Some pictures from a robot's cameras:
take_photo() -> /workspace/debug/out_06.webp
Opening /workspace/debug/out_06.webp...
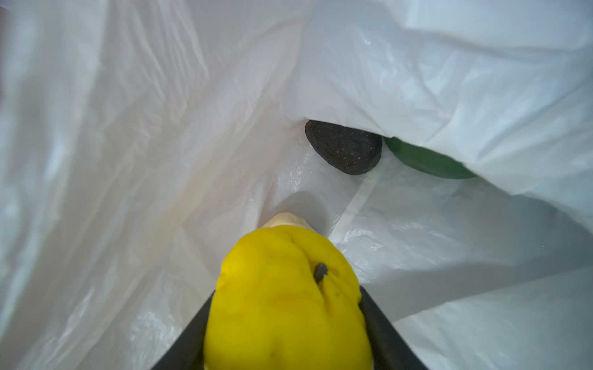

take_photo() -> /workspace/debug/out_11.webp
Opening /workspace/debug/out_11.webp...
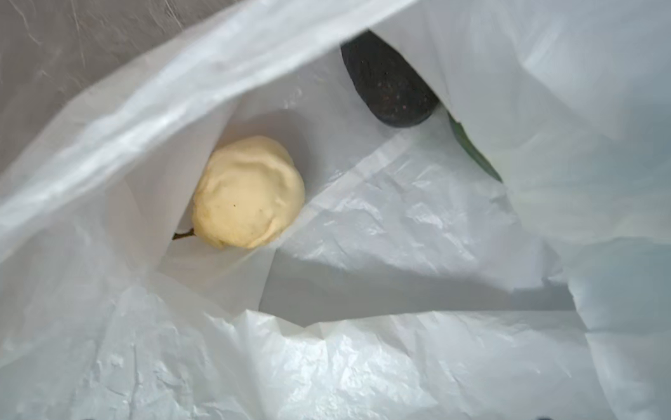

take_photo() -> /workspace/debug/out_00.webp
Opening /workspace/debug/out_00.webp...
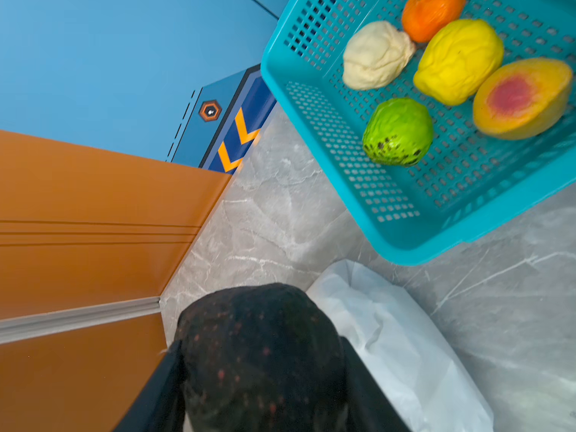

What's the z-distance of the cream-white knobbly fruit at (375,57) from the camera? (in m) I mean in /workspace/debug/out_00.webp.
The range from the camera to the cream-white knobbly fruit at (375,57) is 0.314 metres.
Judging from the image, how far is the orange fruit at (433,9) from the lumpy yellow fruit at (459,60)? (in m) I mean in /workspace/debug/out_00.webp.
The real-world distance between the orange fruit at (433,9) and the lumpy yellow fruit at (459,60) is approximately 0.083 metres.
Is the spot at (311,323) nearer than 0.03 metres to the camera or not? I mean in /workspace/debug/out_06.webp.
No.
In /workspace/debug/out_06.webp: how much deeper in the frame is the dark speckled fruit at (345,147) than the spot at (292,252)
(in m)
Measured from the camera, the dark speckled fruit at (345,147) sits behind the spot at (292,252) by 0.112 metres.
